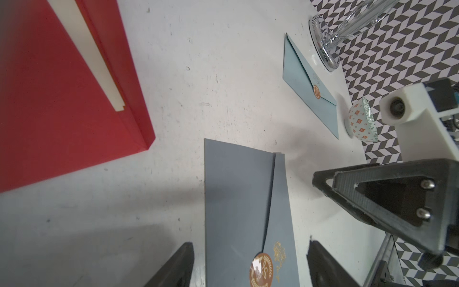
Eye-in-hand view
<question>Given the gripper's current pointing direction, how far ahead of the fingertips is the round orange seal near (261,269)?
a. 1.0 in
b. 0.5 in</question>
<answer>a</answer>
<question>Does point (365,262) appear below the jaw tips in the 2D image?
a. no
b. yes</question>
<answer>b</answer>
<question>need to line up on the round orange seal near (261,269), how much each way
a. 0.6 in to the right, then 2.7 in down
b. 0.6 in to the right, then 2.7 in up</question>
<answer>a</answer>
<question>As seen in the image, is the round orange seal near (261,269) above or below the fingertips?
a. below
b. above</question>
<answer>a</answer>
